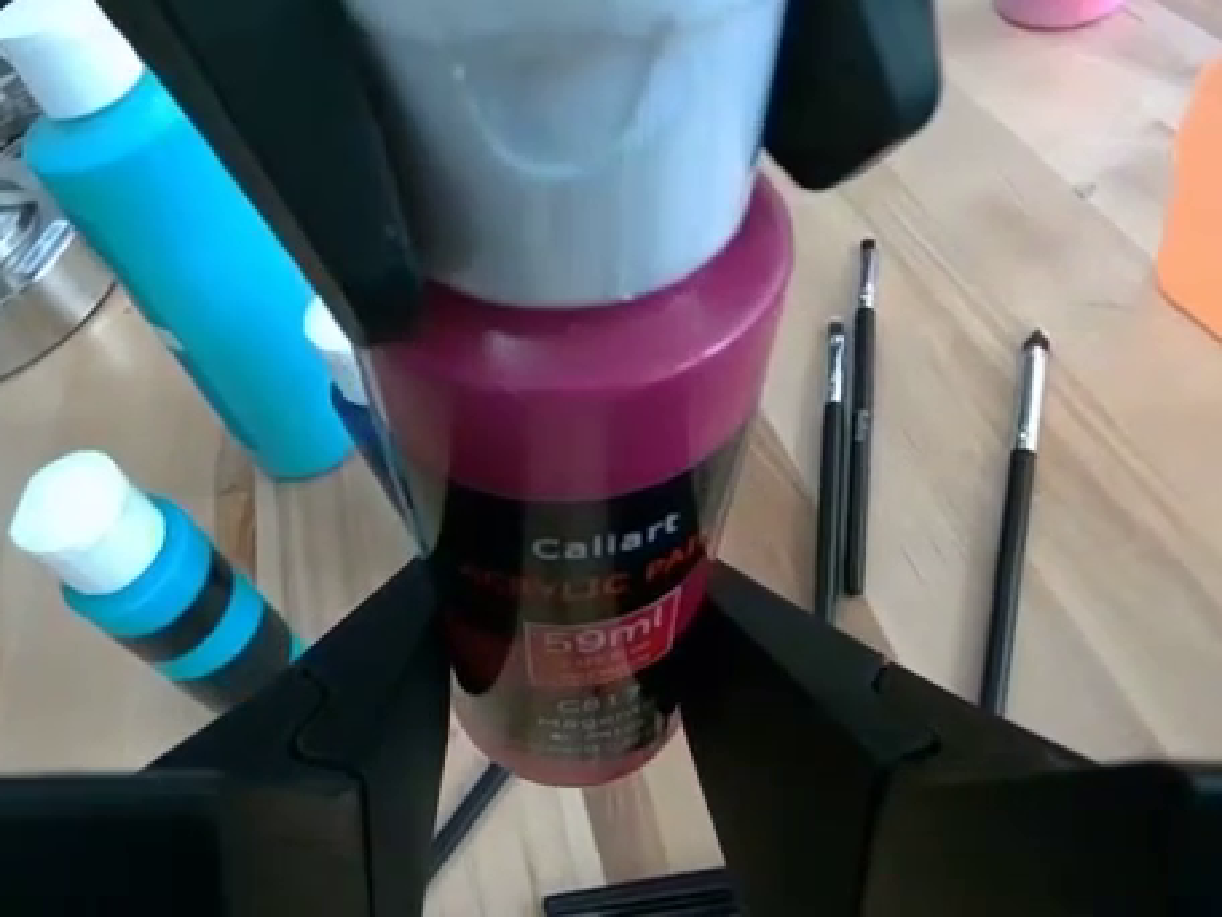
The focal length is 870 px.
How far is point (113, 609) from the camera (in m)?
0.202
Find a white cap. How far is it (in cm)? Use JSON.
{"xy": [87, 526], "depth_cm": 18.8}
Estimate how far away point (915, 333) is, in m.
0.284
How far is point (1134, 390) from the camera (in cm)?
25.2
